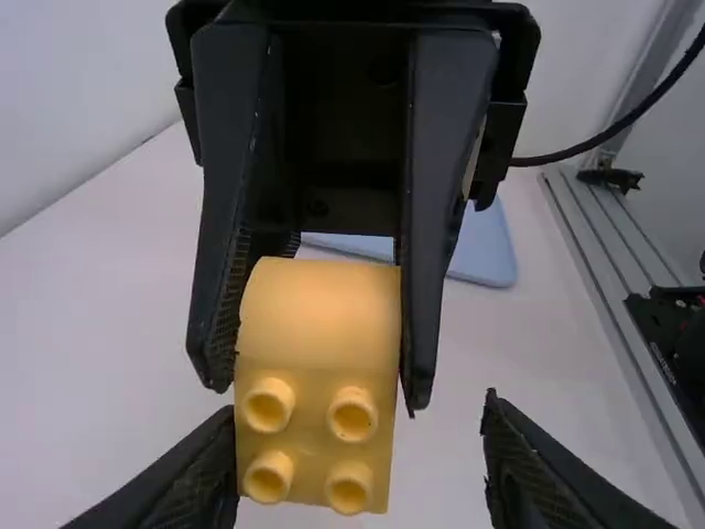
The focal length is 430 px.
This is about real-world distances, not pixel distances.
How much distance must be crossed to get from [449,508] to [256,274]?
29.2 centimetres

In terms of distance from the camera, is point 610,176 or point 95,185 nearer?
point 95,185

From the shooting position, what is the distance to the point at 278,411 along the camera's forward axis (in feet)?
0.255

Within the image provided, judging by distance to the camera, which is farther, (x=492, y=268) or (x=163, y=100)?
(x=163, y=100)

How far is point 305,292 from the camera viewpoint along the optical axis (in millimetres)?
81

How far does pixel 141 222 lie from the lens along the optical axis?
511mm

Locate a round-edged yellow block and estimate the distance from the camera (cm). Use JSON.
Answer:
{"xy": [320, 320], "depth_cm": 7.8}

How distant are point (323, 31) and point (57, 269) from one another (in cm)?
44.3

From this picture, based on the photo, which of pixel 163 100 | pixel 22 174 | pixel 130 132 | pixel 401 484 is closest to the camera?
pixel 401 484

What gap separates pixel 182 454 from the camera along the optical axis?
0.228ft

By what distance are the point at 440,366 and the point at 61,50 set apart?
56.3 cm

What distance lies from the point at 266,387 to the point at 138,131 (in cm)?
73.4

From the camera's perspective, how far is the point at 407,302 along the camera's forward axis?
74 millimetres

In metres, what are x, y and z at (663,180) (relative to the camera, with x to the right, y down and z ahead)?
(0.567, -0.166, 0.800)

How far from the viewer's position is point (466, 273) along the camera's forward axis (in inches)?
20.63

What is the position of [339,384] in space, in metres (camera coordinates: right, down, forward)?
(-0.004, 0.020, 0.076)

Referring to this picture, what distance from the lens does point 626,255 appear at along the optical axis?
0.598m

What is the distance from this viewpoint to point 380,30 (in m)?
0.102
